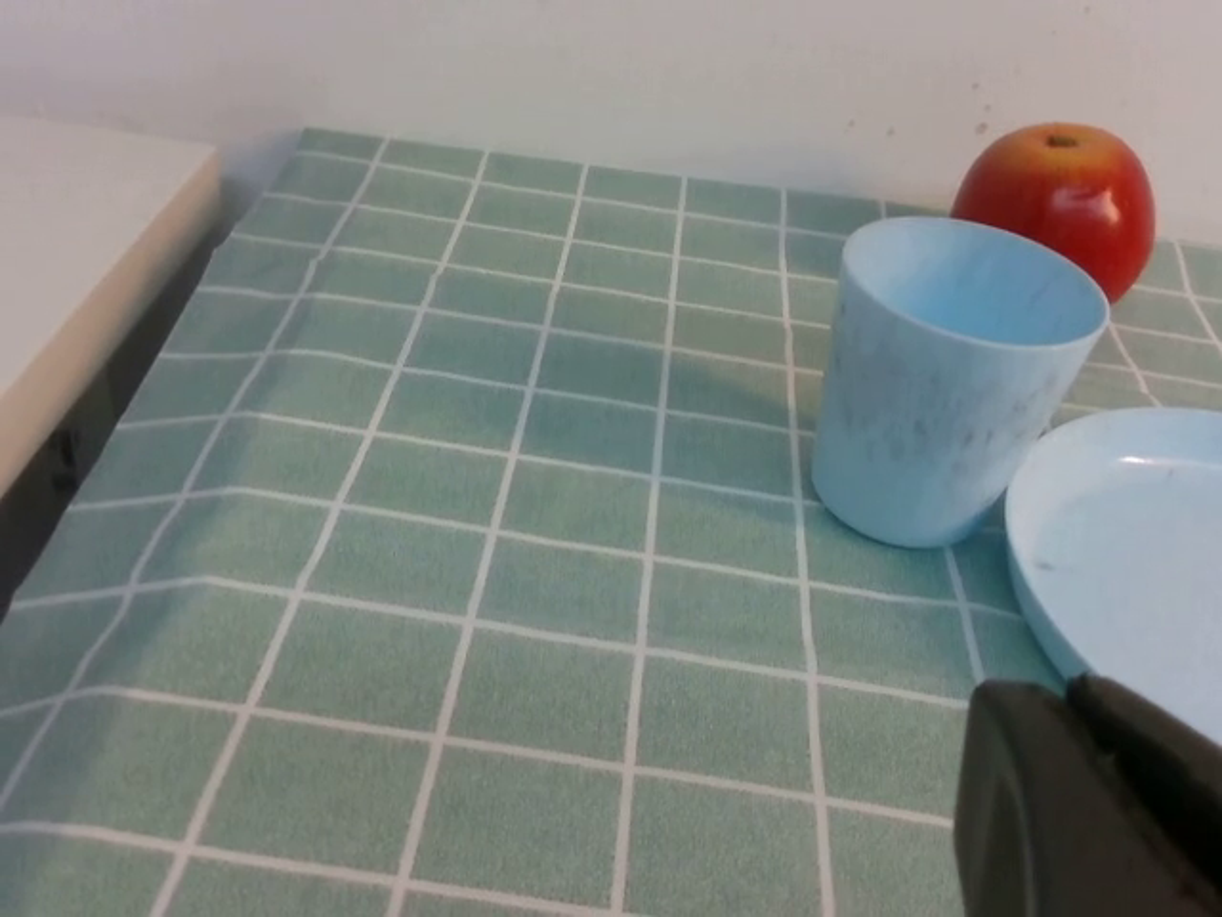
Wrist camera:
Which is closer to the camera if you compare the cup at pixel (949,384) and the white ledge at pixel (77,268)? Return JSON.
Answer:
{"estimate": "cup"}
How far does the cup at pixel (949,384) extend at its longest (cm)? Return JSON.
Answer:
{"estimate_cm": 10.7}
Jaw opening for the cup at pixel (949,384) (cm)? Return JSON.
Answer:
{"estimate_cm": 7.0}
